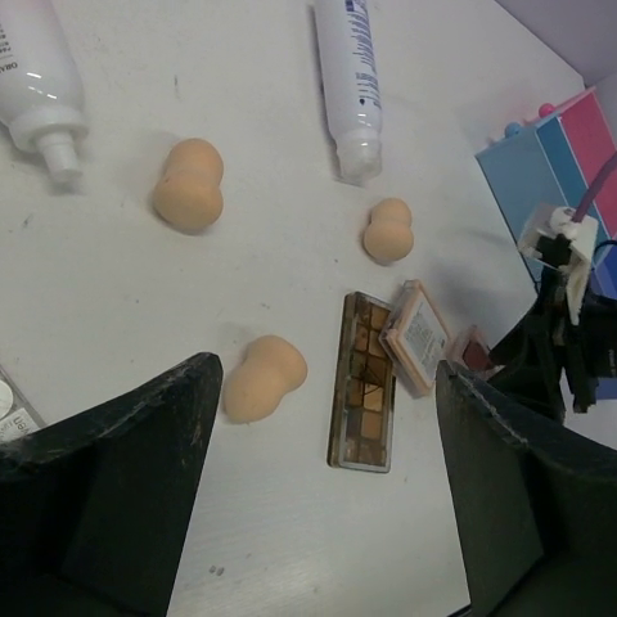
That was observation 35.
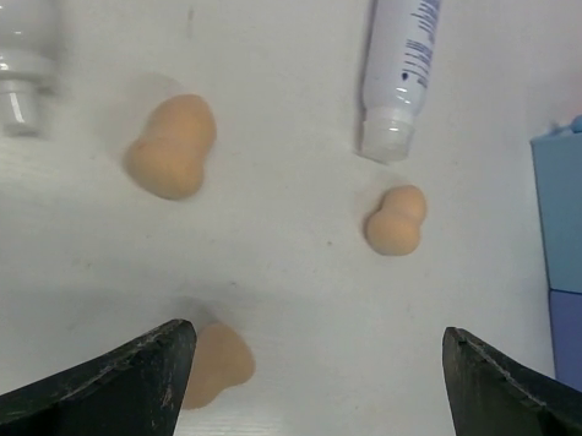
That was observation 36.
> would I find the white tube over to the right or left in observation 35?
Left
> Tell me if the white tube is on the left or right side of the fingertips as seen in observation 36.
Right
